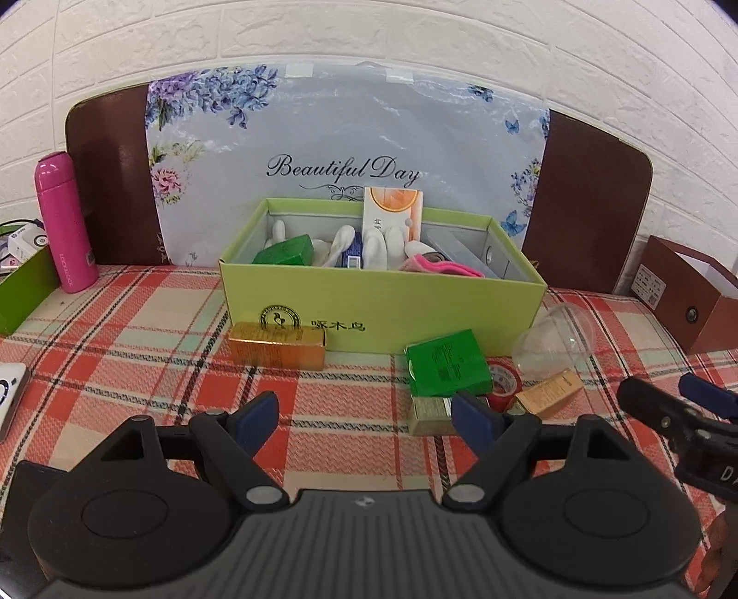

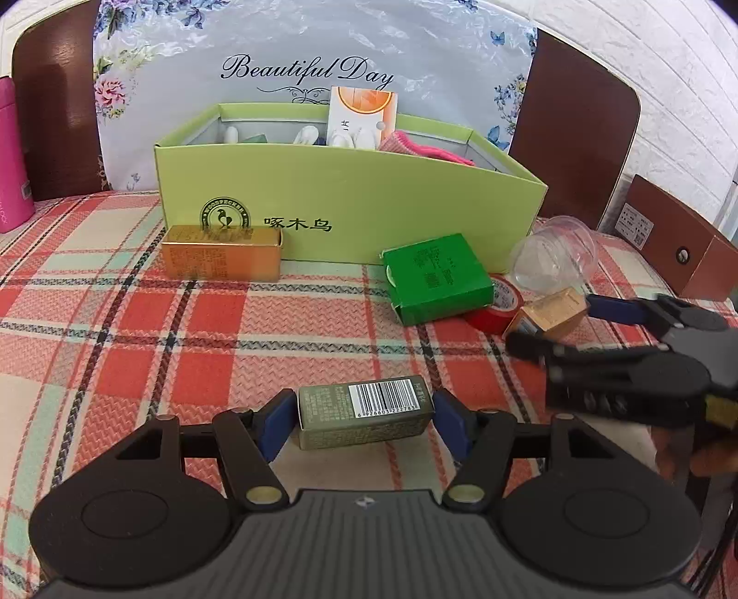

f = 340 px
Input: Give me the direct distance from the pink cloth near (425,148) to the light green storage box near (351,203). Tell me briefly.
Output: 6.1 cm
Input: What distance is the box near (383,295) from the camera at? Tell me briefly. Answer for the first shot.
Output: Roughly 27.1 cm.
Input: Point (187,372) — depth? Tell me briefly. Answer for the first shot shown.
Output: Its depth is about 27.0 cm.
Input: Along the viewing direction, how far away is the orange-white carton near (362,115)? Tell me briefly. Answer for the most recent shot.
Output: I'd estimate 28.9 cm.
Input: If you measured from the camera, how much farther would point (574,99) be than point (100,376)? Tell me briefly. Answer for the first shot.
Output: The gap is 6.8 cm.
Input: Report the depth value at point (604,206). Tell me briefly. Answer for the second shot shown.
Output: Estimated at 41.1 cm.
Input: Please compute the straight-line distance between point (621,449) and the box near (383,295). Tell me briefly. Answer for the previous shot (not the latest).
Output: Approximately 21.6 cm.
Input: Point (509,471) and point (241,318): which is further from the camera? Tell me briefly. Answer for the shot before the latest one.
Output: Point (241,318), it's more distant.
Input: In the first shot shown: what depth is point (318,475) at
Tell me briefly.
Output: Its depth is about 21.6 cm.
